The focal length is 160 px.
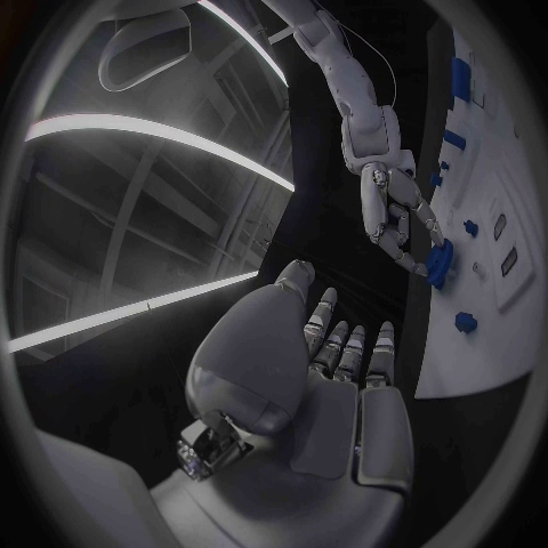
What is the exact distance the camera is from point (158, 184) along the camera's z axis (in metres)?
1.451

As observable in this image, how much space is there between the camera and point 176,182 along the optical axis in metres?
1.638

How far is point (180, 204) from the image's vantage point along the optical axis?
1730 millimetres

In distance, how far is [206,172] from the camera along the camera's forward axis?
1873 mm

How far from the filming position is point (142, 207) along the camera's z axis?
141.6 centimetres

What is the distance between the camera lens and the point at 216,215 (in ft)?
7.162

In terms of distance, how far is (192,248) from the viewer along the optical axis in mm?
2072

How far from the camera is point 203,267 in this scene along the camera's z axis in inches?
89.90
